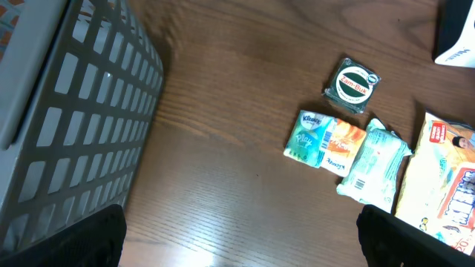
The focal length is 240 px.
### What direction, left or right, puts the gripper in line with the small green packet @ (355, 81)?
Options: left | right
right

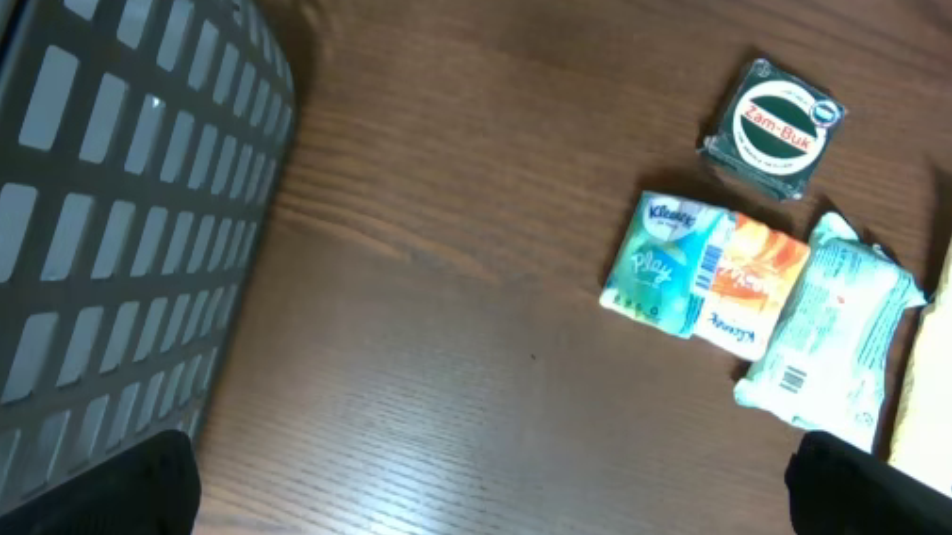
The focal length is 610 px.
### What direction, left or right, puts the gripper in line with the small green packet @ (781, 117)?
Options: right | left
right

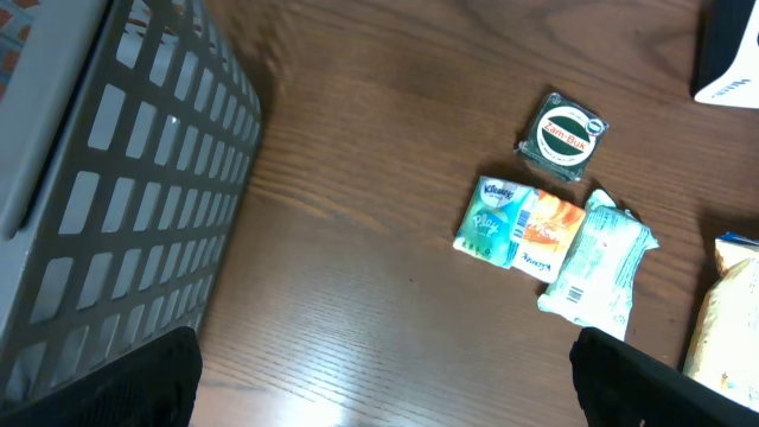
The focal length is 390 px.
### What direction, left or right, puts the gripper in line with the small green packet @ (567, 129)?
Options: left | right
right

